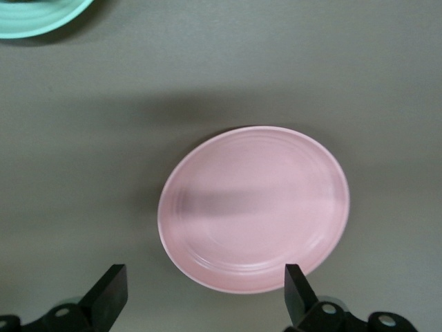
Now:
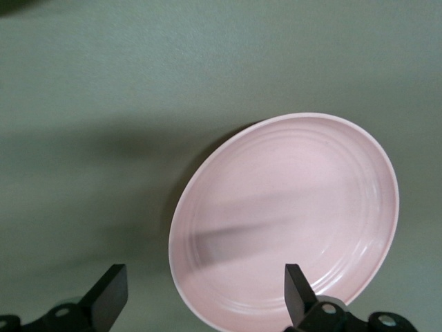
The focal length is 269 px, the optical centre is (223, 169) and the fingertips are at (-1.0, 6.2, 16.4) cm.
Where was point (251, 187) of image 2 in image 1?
[236, 169]
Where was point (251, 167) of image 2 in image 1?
[237, 154]
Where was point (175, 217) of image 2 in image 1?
[171, 177]
